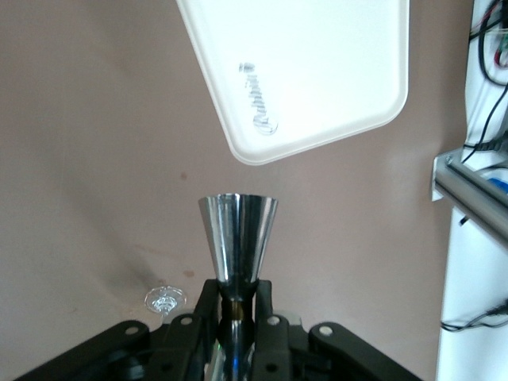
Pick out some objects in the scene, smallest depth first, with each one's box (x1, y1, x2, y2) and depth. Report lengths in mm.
white plastic tray: [177, 0, 409, 165], 342 mm
black cable: [478, 0, 508, 87], 346 mm
metal bar: [434, 149, 508, 248], 375 mm
clear glass: [144, 286, 187, 317], 506 mm
black cable: [441, 299, 508, 333], 700 mm

